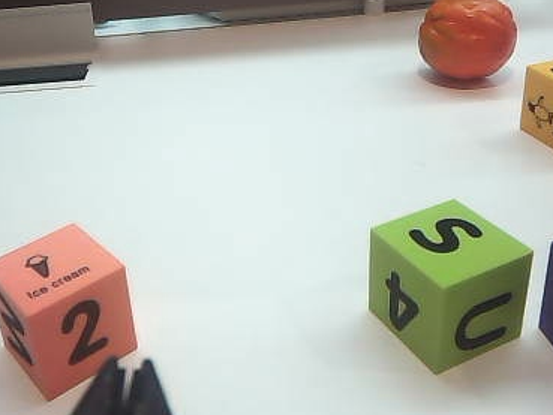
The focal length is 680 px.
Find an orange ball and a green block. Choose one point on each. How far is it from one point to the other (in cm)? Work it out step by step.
Orange ball: at (466, 30), depth ≈ 55.2 cm
Green block: at (447, 273), depth ≈ 29.5 cm
Gap across the image ≈ 17.8 cm
Depth gap = 55.2 - 29.5 = 25.7 cm
Distance = √(gap across the image² + depth gap²) = √(17.8² + 25.7²) = 31.3 cm
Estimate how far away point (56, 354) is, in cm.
30.9
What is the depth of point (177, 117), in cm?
58.0
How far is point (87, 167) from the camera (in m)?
0.517
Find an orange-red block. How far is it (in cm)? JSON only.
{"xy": [57, 288], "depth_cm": 30.8}
